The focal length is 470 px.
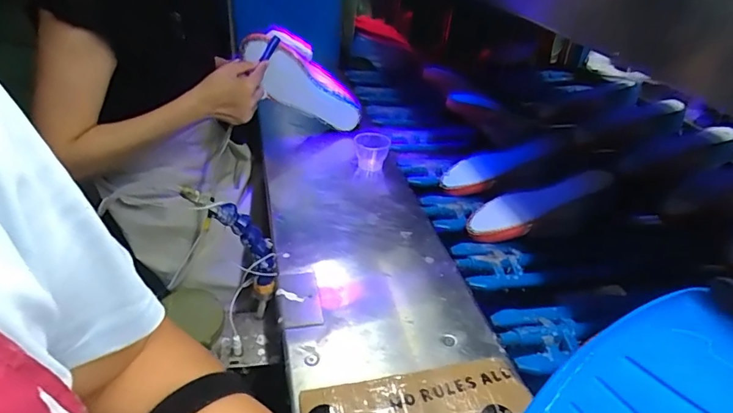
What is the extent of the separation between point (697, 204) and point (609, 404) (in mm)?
768

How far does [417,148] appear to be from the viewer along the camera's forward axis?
1031 millimetres

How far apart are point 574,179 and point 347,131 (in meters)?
0.420

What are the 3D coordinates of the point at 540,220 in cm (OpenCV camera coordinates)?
(27.1, 2.1, 72.5)

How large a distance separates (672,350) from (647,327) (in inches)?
0.65

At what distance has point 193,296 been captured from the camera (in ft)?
1.782

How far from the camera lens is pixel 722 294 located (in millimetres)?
242

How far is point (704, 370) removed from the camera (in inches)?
9.19

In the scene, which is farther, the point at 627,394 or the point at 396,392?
the point at 396,392

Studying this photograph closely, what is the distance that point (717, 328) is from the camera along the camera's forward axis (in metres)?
0.239

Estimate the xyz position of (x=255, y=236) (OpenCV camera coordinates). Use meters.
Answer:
(-0.127, 0.034, 0.531)

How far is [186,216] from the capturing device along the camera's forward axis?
2.672 ft

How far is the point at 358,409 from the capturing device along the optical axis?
0.444 metres

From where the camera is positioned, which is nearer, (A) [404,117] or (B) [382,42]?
(A) [404,117]

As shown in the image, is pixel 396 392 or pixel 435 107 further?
pixel 435 107

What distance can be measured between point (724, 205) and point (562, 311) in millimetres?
422

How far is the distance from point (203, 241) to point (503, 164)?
55.6cm

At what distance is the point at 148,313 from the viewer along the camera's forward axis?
27.5 centimetres

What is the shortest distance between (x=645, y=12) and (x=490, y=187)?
16.87 inches

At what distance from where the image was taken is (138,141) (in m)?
0.728

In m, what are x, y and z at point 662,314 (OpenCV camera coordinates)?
(0.164, 0.060, 0.259)

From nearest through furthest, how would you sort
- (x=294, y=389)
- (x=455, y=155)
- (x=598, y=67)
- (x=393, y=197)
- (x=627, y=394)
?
(x=627, y=394), (x=294, y=389), (x=393, y=197), (x=455, y=155), (x=598, y=67)

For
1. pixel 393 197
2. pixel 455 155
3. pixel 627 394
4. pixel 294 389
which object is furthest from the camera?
pixel 455 155
